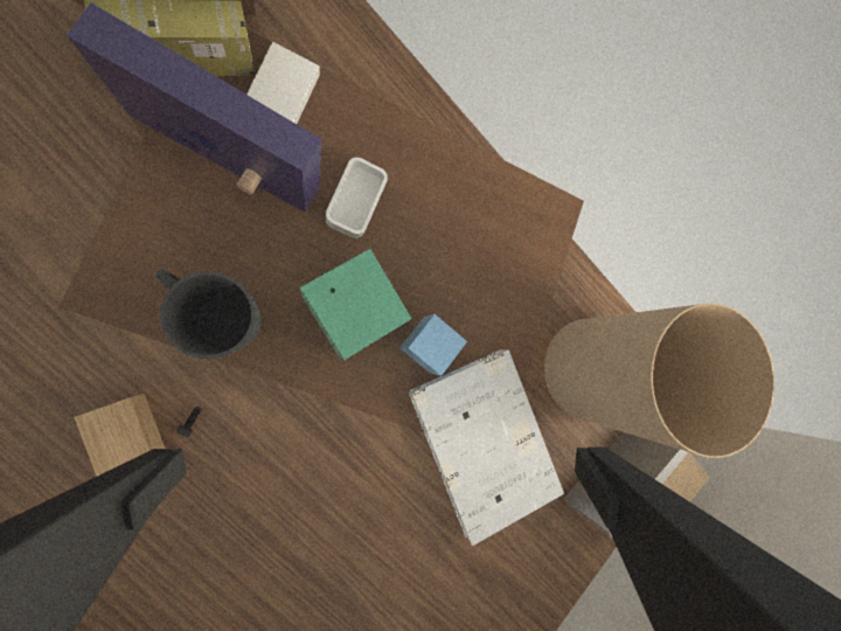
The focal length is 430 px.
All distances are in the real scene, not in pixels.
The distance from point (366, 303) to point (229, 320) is 15.7 cm.
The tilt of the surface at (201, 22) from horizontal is 0 deg.
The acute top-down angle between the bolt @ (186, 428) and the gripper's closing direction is 61 deg.
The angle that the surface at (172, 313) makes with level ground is 87 deg.
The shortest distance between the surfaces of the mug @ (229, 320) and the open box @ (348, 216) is 11.8 cm.
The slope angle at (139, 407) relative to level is 89 deg.
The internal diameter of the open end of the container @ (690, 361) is 13.7 cm.
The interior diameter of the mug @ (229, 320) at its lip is 7.0 cm.
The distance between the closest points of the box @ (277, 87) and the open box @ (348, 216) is 7.2 cm.
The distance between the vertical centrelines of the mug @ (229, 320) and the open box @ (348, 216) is 19.7 cm.
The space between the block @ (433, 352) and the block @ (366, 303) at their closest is 2.1 cm.
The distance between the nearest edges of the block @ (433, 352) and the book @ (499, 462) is 0.9 cm.
